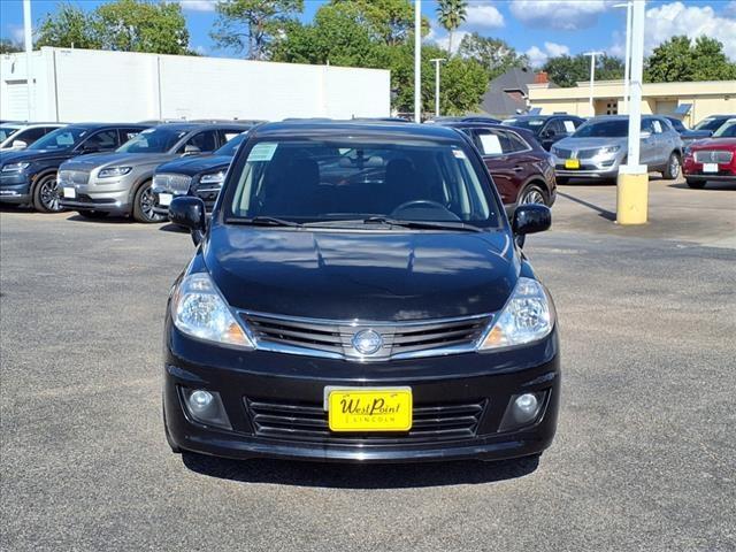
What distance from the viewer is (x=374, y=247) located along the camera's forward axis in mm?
4461

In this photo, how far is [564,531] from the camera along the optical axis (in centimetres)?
375

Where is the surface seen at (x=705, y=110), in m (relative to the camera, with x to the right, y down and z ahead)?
(22.73, -11.12, 60.44)

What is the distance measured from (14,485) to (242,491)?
106cm

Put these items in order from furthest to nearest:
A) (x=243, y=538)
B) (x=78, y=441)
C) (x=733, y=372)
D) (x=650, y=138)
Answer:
(x=650, y=138)
(x=733, y=372)
(x=78, y=441)
(x=243, y=538)

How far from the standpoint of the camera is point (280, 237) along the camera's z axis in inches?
182

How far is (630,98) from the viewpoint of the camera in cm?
1418

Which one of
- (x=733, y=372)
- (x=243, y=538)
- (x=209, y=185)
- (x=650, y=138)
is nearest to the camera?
(x=243, y=538)

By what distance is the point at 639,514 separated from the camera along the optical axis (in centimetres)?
391

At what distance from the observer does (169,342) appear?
4.02m

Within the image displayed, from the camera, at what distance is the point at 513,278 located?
424 cm

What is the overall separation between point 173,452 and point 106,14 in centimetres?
6996

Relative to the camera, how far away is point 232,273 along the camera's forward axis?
13.5 ft

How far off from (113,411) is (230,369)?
1.77m

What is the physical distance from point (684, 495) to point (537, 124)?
23.6 m

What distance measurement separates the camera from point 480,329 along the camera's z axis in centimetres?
389

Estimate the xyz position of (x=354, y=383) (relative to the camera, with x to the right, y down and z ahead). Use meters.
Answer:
(-0.05, 0.44, 3.68)

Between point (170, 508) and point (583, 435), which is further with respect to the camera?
point (583, 435)

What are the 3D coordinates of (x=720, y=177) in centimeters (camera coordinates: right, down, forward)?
(755, -211, 1922)

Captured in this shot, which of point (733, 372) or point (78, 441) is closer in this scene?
point (78, 441)

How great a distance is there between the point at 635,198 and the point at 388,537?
11484 mm

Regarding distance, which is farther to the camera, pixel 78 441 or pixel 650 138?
pixel 650 138

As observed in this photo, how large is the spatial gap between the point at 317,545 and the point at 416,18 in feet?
74.7
